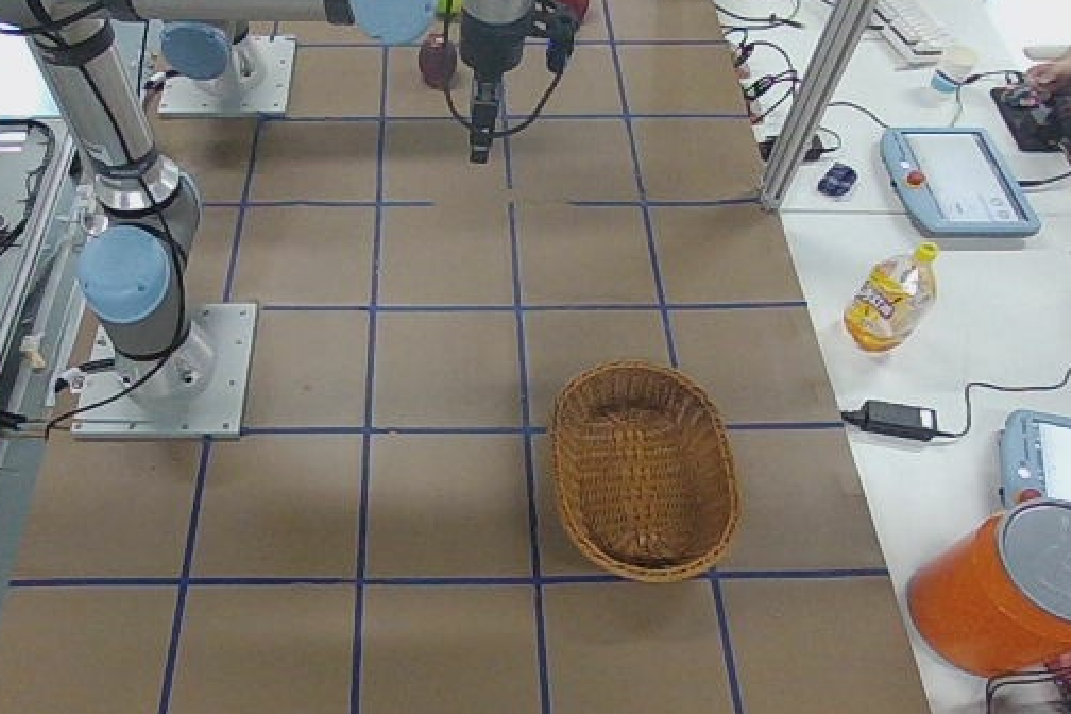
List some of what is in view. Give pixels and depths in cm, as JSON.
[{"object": "white paper cup", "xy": [955, 64], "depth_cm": 162.7}, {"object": "dark blue checkered pouch", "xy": [838, 179], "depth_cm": 152.1}, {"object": "aluminium frame post", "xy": [855, 13], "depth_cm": 109.7}, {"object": "orange juice bottle", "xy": [893, 294], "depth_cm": 126.4}, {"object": "black power adapter", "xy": [912, 421], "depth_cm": 125.2}, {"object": "orange bucket grey lid", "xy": [1027, 585], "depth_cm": 91.7}]
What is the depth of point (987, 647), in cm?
99.1
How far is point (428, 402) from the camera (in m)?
1.205
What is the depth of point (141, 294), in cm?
102.5
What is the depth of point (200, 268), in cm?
134.5
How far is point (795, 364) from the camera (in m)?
1.234
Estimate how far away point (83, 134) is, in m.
0.981
